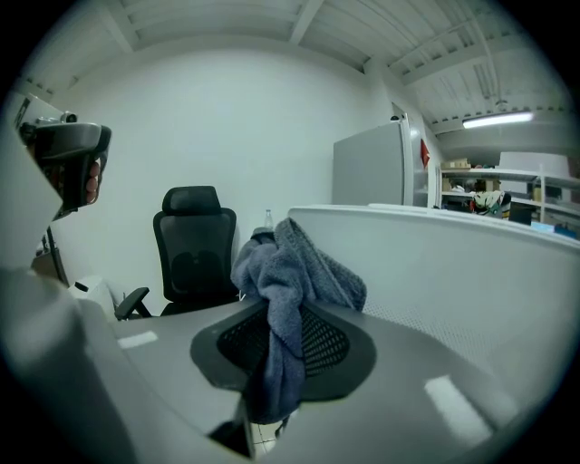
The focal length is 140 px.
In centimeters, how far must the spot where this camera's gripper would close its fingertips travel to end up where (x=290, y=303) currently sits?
2.4

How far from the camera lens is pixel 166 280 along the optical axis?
2.117 ft

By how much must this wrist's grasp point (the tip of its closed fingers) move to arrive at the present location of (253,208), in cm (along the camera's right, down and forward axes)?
(-23.9, -19.6, 80.9)

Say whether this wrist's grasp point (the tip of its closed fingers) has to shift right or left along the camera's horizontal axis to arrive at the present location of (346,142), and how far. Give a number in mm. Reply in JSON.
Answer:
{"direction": "right", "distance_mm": 399}

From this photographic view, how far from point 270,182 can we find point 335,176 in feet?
1.558

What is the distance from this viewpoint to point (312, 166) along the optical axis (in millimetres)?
988

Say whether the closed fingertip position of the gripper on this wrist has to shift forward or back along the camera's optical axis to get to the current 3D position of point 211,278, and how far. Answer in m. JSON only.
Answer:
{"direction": "forward", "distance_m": 0.646}

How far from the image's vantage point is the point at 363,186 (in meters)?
0.741

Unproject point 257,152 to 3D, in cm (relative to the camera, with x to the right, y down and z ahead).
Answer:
(-21.4, -52.8, 85.1)

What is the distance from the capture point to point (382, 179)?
629 mm

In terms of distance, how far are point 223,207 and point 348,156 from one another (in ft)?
2.958

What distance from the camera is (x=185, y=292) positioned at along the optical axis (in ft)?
2.280

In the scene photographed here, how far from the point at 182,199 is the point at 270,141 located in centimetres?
69.2

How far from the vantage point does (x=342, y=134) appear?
101.4 cm

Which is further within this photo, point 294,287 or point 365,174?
point 365,174

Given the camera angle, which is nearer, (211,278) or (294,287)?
(294,287)

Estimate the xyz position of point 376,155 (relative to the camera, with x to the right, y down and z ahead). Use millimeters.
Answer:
(492, -419, 636)

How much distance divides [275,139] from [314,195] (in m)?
0.508

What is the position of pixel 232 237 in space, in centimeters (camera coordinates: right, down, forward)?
(-35.3, 5.1, 81.3)

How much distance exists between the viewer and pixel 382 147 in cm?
59.1

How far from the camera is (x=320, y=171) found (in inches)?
40.05

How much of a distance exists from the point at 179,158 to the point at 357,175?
3.801 feet

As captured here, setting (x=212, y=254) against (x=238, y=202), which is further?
(x=238, y=202)

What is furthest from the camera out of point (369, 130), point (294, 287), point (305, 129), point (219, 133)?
point (305, 129)

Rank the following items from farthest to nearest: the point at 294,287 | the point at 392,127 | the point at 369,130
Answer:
1. the point at 369,130
2. the point at 392,127
3. the point at 294,287

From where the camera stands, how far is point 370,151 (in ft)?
2.178

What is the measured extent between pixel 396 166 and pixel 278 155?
2.423 ft
